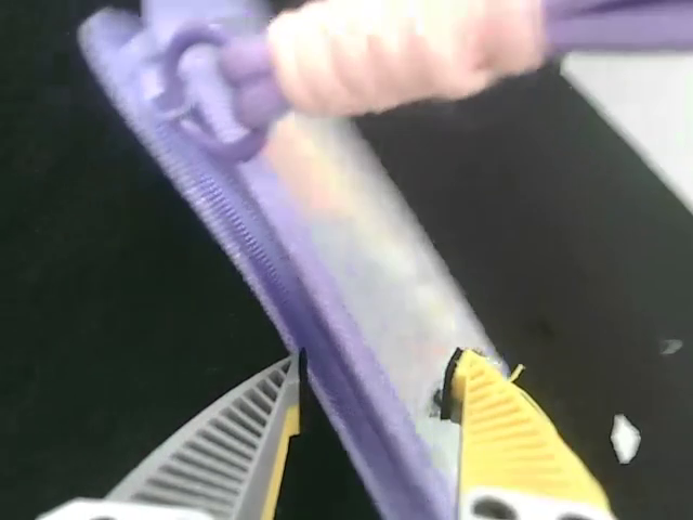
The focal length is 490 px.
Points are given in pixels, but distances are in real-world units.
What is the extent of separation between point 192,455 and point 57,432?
0.337ft

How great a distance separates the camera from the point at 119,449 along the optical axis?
170 mm

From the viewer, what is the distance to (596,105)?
0.430 meters

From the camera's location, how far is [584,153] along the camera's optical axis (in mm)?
400

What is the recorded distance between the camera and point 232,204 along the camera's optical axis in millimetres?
114

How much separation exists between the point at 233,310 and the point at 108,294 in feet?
0.156

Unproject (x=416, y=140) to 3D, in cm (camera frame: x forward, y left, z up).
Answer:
(28.8, -4.8, 6.7)

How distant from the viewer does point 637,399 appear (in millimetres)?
373

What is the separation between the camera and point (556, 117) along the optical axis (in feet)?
1.264

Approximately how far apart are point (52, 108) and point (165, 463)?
0.151 meters

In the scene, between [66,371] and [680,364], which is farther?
[680,364]

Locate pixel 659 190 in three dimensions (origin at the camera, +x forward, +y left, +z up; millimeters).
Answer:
(471, -310, 62)

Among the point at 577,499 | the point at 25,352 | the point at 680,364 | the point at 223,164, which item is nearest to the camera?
the point at 577,499

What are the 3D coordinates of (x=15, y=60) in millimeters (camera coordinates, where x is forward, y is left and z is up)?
(176, 114, 70)

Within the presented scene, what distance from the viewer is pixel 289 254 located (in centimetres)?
11.7

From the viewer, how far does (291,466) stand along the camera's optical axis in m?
0.203

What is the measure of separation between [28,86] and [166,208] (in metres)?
0.063

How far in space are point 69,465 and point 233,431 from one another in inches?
3.99

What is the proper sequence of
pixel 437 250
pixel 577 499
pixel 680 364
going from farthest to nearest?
pixel 680 364 → pixel 437 250 → pixel 577 499

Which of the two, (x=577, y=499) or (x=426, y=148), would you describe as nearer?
(x=577, y=499)

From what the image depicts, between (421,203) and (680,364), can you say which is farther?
(680,364)

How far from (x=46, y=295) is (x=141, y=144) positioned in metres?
0.067

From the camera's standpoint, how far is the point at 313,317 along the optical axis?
123 millimetres
